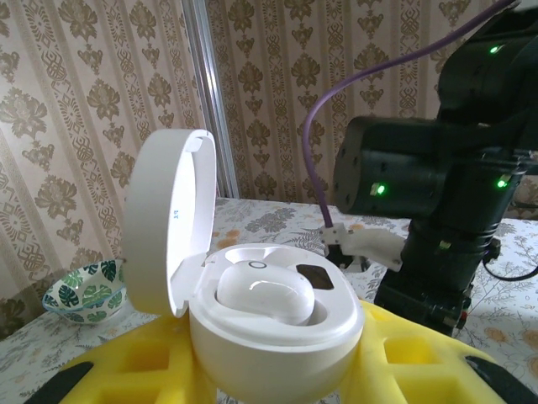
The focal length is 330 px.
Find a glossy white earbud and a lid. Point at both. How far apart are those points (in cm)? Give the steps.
Glossy white earbud: at (275, 292), depth ≈ 8.1 cm
Lid: at (172, 187), depth ≈ 7.6 cm
Difference in the image plane ≈ 3.5 cm
Depth difference = 8.1 - 7.6 = 0.5 cm
Straight-line distance = √(difference in the image plane² + depth difference²) = √(3.5² + 0.5²) = 3.5 cm
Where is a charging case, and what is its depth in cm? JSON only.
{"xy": [262, 359], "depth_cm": 6.8}
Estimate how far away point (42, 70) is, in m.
0.506
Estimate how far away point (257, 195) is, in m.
0.912
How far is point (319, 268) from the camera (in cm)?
9.8
